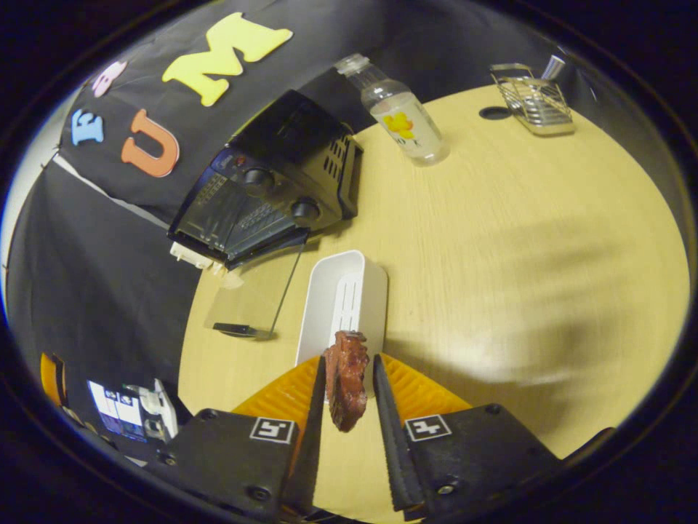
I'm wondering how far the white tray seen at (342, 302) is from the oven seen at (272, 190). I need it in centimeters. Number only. 16.2
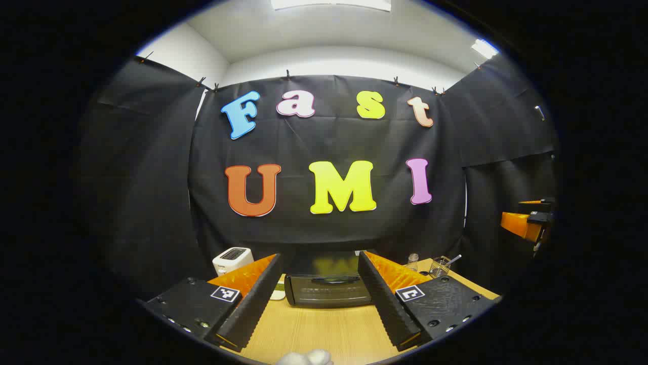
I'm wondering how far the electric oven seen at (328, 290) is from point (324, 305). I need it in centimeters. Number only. 8.9
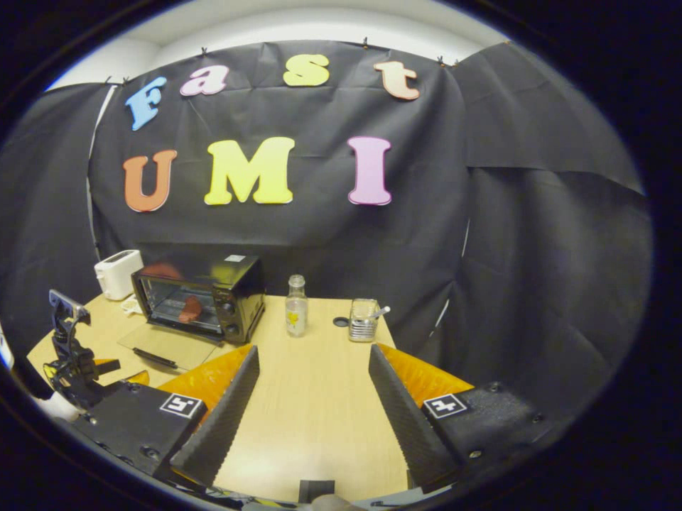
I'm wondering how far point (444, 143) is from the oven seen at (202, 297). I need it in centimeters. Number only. 112.0
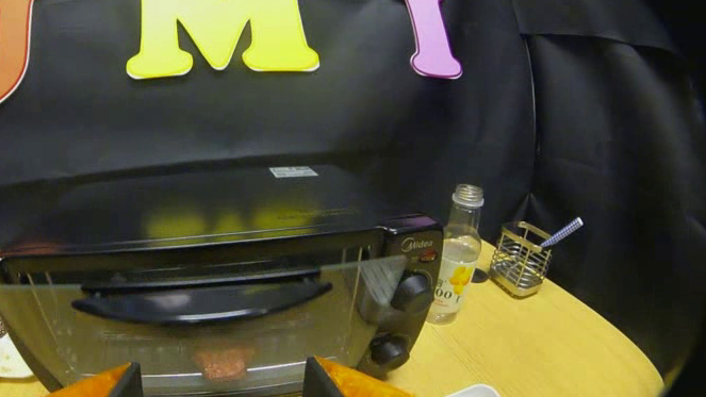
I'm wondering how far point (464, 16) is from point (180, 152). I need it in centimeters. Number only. 75.5
